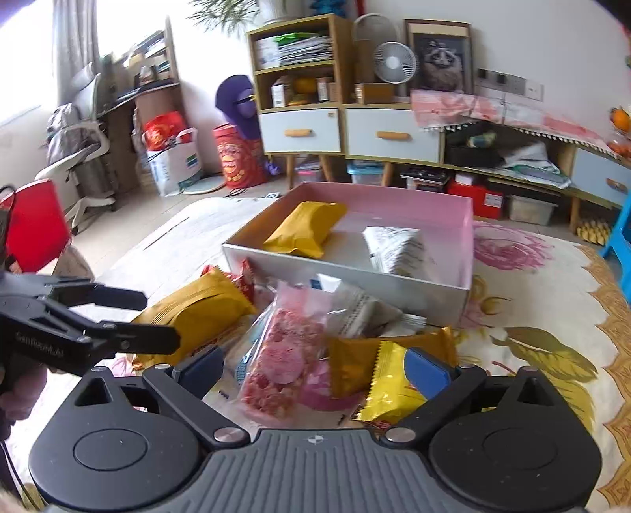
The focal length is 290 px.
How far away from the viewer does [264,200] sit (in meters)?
0.510

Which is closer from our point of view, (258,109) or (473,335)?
(473,335)

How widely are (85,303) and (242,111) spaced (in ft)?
4.316

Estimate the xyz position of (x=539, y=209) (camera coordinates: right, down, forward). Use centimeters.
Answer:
(91.3, -28.5, 92.5)

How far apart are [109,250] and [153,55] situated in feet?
4.833

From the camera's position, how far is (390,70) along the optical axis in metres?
0.936

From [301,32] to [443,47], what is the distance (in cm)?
60.2

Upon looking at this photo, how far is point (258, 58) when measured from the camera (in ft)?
3.276

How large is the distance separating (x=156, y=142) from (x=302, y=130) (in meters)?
0.944

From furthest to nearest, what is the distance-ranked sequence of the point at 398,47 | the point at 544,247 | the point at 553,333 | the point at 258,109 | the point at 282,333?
1. the point at 258,109
2. the point at 398,47
3. the point at 544,247
4. the point at 553,333
5. the point at 282,333

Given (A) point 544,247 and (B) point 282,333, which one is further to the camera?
(A) point 544,247

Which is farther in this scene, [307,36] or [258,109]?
[258,109]

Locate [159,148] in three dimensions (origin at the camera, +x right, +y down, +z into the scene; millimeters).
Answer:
(-925, -768, 1423)

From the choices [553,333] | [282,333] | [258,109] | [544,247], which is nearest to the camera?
[282,333]

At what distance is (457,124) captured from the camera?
86.5cm

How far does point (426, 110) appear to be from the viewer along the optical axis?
884mm

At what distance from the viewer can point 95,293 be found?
0.201m

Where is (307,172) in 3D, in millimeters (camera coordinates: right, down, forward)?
(-47, -495, 1308)

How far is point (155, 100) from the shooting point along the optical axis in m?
1.439

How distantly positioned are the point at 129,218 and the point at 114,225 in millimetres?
115

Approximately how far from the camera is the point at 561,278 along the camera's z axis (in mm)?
272

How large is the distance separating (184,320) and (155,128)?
1.684 metres

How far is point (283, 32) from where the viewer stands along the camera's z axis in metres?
0.911
